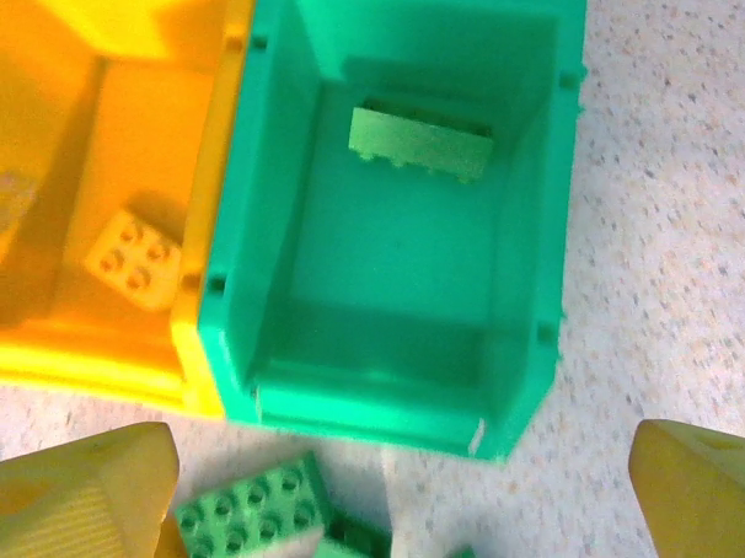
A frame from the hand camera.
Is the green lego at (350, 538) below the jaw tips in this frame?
Yes.
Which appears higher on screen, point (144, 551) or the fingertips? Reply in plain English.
In the picture, the fingertips appear higher than point (144, 551).
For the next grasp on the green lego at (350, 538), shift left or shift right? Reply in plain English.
Left.
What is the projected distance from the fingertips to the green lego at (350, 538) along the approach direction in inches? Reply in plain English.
Something like 2.7 in.
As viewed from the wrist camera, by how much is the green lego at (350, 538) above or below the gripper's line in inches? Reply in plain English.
Shift 5.0 in down to line up.
